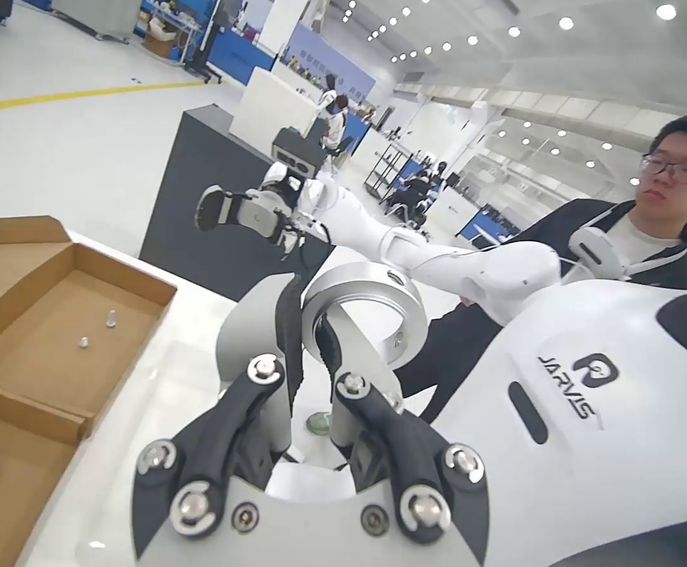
Input: I'd like the distance from the camera to the spot at x=308, y=62. No need to be exact.
Output: About 21 ft.
Input: Of the spot at x=603, y=387 and the spot at x=339, y=63, which lies nearer to the camera?
Output: The spot at x=603, y=387.
Input: what is distance of the spot at x=532, y=400 to the camera
No need to be exact.
Output: About 1 ft.
Input: What's the distance from my viewpoint to the spot at x=132, y=113? No need to be exact.
Output: About 10 ft.
Input: What's the distance to the spot at x=573, y=117 from the camera position? No need to be exact.
Output: About 19 ft.
